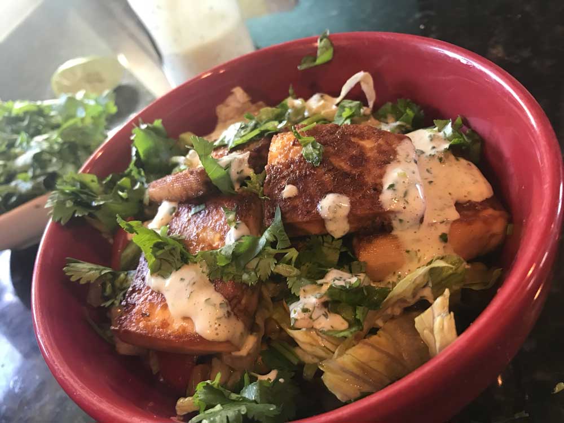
(1) How far is the fried tofu cube near (153, 305) from me, looking through this camera?
Solution: 9.8 in or so.
(2) Depth of the point at (158, 295) from the viewer?
Solution: Depth: 9.8 in.
(3) What's the depth to the lime wedge?
Solution: Maybe 17.8 in.
(4) Distance between the lime wedge near (87, 75) and the fried tofu cube near (153, 305) please
Solution: They're about 9.7 in apart.
